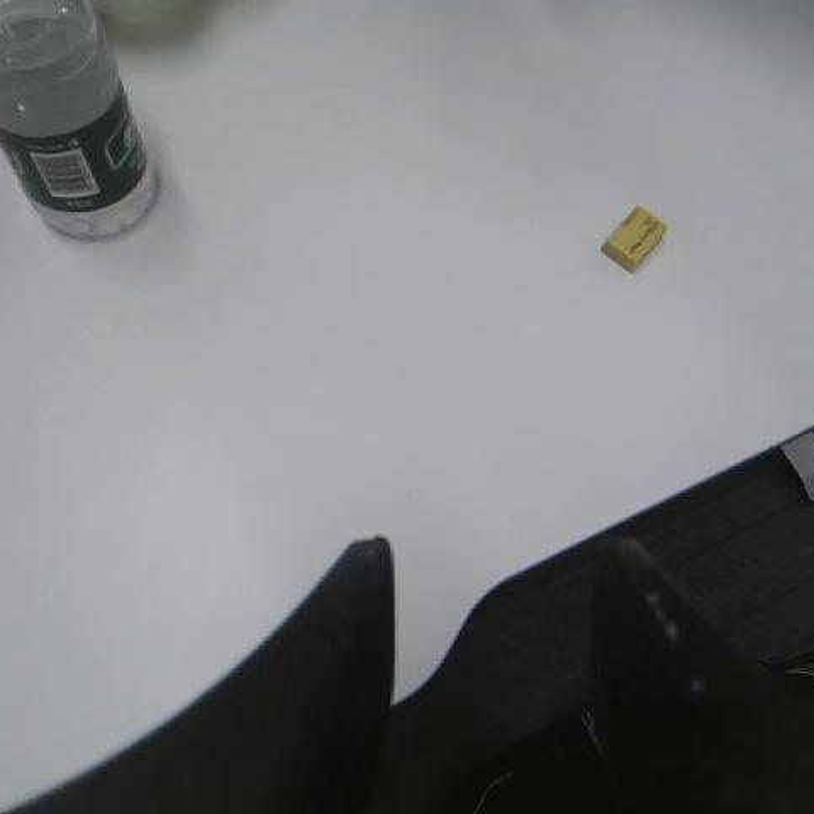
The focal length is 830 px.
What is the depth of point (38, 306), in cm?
40.3
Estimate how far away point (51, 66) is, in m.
0.335
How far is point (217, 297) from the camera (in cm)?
41.6
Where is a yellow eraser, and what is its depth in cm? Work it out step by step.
Pixel: (640, 233)
Edge pixels: (615, 261), (656, 215)
Apparent span = √((656 - 615)² + (261 - 215)²) = 62 px
Actual span ≈ 3.5 cm
Distance = focal length × actual span / apparent span = 830 × 3.5 / 62 = 46.9 cm
